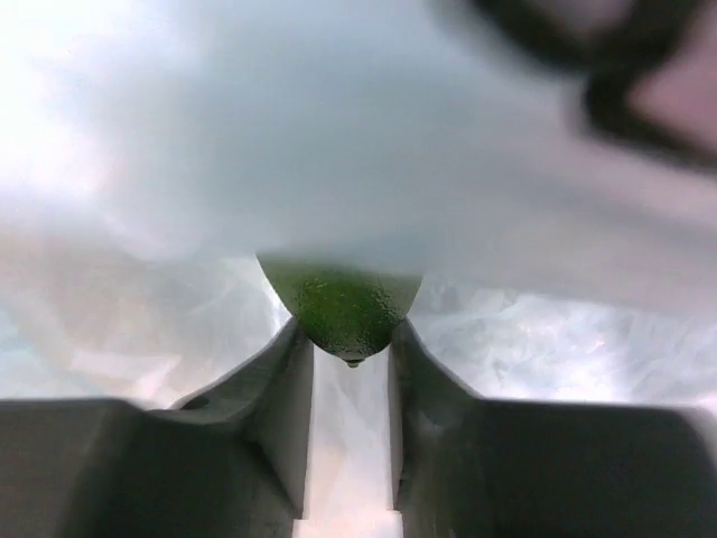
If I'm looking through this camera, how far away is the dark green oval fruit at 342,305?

Around 5.0 in.

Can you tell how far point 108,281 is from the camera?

Around 6.8 in.

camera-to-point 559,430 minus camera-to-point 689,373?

Around -5.4 in.

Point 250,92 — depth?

Around 5.8 in.

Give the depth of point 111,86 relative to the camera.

Around 5.9 in.

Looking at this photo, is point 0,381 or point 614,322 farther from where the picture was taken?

Point 0,381.

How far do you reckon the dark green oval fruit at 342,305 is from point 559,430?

Around 3.8 in.

